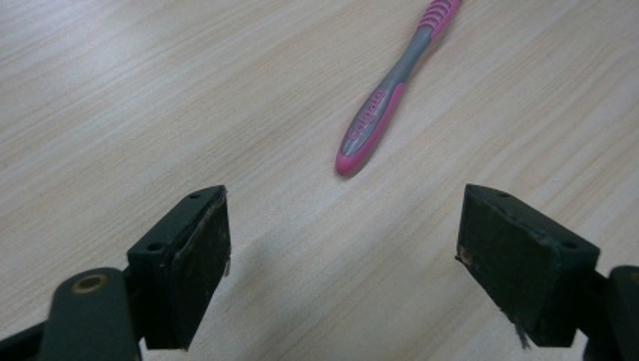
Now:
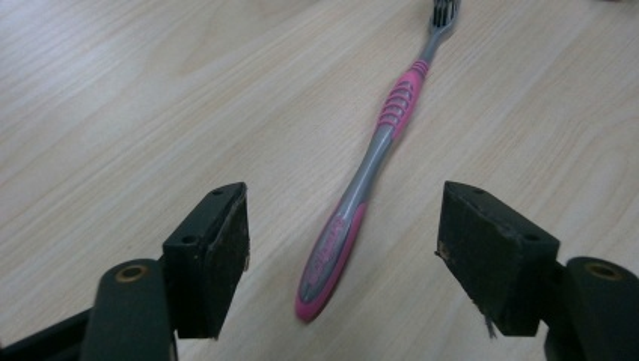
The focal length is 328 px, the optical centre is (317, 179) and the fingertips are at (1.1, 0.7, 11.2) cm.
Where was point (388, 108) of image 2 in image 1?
[428, 14]
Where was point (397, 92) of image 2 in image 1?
[438, 2]
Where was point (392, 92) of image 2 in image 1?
[433, 2]
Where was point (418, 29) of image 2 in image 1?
out of view
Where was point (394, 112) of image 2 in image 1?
[434, 16]
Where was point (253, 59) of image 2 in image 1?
out of view
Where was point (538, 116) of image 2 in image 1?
[568, 37]
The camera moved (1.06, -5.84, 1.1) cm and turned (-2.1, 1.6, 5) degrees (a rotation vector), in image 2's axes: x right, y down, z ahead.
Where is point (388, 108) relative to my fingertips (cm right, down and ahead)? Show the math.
In image 1: (428, 14)
Lens distortion: small
Without the rotation = (428, 14) rotated by (2.1, -1.6, -5) degrees = (405, -9)
Shift in y = -9 - 108 = -117 px
Pixels from centre = -9 - 179 = -188 px
Depth = (focal length × move down - pixels from centre × move ahead) / shift = (328 × (-5.84) - (-188) × 1.1) / (-117) = (-1915.52 - (-206.8)) / (-117) = -1708.72 / (-117) = 14.6 cm
Right of the camera = (x - centre x) × depth / focal length = (388 - 317) × 14.6 / 328 = 3.2 cm
Down from the camera = (y - centre y) × depth / focal length = (108 - 179) × 14.6 / 328 = -3.2 cm
From the fingertips = (right, down, depth) - fingertips = (3.2, -3.2, 14.6) - (1.1, 0.7, 11.2) = (2.1, -3.9, 3.4) cm
Between the fingers? no
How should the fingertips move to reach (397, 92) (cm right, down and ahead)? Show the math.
In image 1: (438, 2)
Lens distortion: small
Without the rotation = (438, 2) rotated by (2.1, -1.6, -5) degrees = (414, -22)
Shift in y = -22 - 92 = -114 px
Pixels from centre = -22 - 179 = -201 px
Depth = (focal length × move down - pixels from centre × move ahead) / shift = (328 × (-5.84) - (-201) × 1.1) / (-114) = (-1915.52 - (-221.1)) / (-114) = -1694.42 / (-114) = 14.9 cm
Right of the camera = (x - centre x) × depth / focal length = (397 - 317) × 14.9 / 328 = 3.6 cm
Down from the camera = (y - centre y) × depth / focal length = (92 - 179) × 14.9 / 328 = -4.0 cm
From the fingertips = (right, down, depth) - fingertips = (3.6, -4.0, 14.9) - (1.1, 0.7, 11.2) = (2.5, -4.7, 3.7) cm
Between the fingers? no
